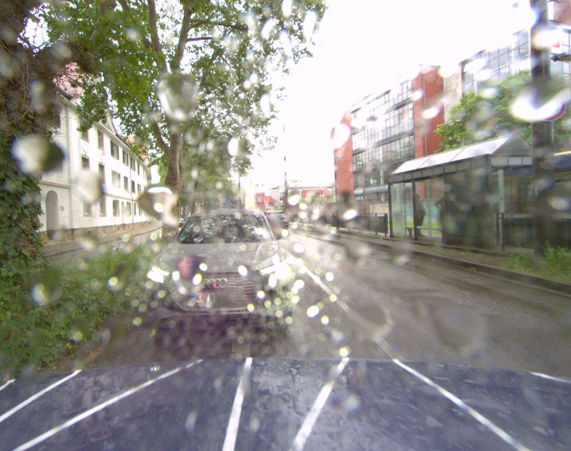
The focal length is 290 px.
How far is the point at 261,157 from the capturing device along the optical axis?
18.9m

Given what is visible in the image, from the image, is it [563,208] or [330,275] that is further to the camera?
[563,208]

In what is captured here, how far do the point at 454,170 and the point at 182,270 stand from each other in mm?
9003

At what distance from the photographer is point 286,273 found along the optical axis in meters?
3.70

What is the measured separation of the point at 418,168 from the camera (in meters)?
11.3

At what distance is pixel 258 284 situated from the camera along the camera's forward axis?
10.4ft

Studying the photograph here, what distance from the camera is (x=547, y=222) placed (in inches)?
381

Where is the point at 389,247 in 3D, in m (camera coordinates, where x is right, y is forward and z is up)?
(3.82, 11.53, -0.81)

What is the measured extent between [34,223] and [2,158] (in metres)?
0.92

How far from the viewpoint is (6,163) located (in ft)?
9.05

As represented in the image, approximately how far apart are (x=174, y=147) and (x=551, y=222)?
12214 mm

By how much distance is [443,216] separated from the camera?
33.0 feet

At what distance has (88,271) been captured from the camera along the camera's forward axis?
5.74m

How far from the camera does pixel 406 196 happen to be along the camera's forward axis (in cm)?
1216

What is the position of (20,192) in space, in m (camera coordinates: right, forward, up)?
(-3.13, 2.96, 0.38)

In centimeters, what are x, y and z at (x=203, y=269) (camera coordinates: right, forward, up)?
(-103, 338, -53)

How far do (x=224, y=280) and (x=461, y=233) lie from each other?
8.52 metres

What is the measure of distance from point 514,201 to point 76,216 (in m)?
23.4

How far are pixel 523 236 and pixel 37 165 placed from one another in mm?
9929

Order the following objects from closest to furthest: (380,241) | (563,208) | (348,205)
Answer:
(563,208)
(380,241)
(348,205)

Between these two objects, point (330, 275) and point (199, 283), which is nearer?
point (199, 283)

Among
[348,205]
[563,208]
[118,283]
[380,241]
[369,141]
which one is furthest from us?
[369,141]

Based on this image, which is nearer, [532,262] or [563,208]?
[532,262]
